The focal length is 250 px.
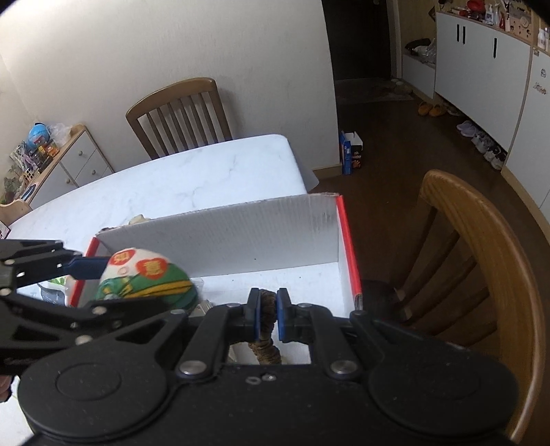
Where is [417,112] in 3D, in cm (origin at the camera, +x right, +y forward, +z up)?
(132.1, 183.0, 109.4)

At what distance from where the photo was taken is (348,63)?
7.153ft

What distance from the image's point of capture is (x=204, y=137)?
1139 mm

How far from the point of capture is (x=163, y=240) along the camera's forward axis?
26.5cm

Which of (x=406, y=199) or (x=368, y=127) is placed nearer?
(x=406, y=199)

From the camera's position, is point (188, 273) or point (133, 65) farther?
point (133, 65)

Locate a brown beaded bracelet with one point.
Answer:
(266, 305)

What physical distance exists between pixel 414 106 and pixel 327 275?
2423mm

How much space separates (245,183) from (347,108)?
6.710 ft

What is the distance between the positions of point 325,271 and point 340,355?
0.757 feet

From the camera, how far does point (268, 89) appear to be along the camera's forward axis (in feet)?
3.47

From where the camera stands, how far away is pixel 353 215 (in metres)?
1.27

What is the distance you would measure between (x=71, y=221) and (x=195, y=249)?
47.3 centimetres

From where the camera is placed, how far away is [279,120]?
119.4cm

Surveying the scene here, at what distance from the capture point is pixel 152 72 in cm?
91.0

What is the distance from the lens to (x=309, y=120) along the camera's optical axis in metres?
1.20

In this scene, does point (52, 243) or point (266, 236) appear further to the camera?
point (266, 236)

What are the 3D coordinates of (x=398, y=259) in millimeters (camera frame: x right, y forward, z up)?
(285, 515, -56)
